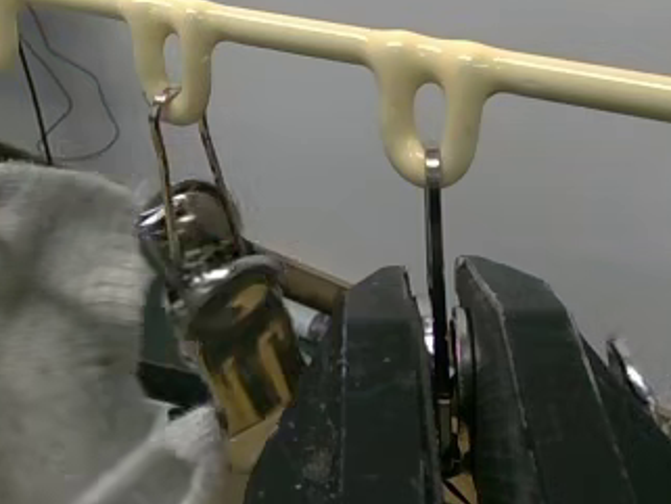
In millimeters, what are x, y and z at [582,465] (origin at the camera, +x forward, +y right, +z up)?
(65, 20, -17)

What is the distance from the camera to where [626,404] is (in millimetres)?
72

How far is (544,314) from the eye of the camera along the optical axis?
3.27 inches

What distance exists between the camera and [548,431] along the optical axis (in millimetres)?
67

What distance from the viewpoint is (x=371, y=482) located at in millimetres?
64

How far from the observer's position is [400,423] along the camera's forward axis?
0.229 ft

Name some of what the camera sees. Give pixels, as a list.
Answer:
- metal clip (433, 210)

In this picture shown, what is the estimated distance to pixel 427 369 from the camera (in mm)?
77

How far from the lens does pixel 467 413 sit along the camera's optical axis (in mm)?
91

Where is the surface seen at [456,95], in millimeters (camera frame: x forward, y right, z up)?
(114, 17, 22)

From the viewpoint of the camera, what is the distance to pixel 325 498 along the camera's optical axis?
65mm
